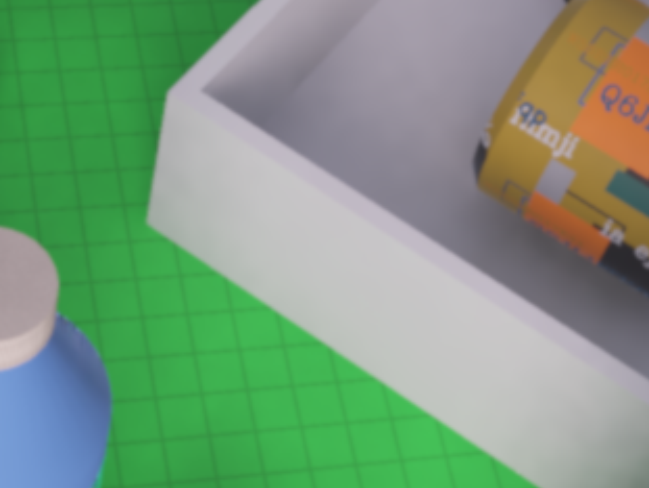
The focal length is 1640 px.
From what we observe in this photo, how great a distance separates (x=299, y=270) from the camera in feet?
1.821

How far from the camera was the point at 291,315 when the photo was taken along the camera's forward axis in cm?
57.7

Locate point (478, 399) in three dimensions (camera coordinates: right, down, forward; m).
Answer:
(0.051, 0.052, 0.546)

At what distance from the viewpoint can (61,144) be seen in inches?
23.76

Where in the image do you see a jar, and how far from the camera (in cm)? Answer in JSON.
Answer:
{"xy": [647, 149], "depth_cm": 54.9}

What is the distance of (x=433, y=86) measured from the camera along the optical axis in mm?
648

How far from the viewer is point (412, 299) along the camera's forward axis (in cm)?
53.0

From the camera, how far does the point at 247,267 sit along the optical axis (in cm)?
57.3

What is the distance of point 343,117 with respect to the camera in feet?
2.070

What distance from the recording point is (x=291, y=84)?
625 mm
